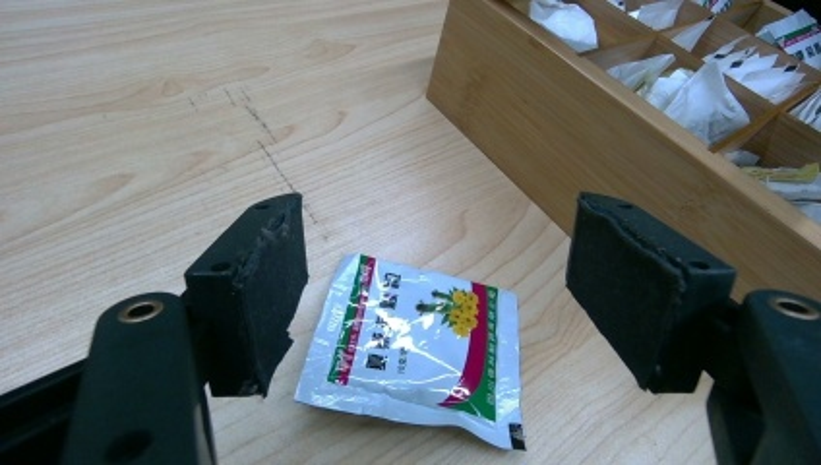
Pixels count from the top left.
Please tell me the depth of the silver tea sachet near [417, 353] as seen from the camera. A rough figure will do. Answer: 16 centimeters.
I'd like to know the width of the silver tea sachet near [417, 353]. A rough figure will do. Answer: 8 centimeters.
